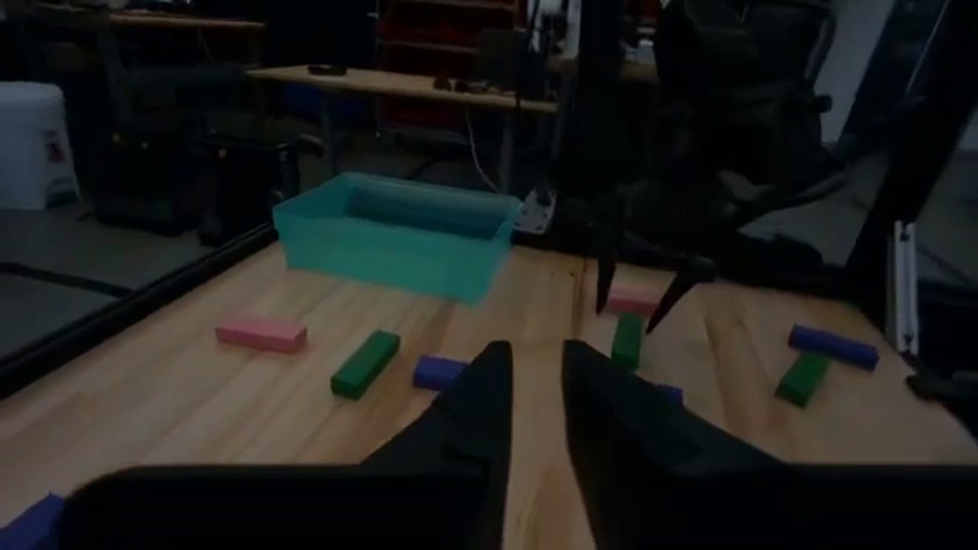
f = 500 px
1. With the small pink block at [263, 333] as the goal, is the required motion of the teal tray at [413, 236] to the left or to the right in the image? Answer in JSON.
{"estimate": "left"}
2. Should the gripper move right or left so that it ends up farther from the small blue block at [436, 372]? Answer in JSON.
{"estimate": "right"}
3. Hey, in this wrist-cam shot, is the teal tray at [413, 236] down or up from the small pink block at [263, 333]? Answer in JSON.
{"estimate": "up"}
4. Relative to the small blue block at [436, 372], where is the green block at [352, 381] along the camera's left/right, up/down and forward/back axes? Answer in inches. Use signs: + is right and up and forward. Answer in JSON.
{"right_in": -2.5, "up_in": -0.1, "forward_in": -0.9}
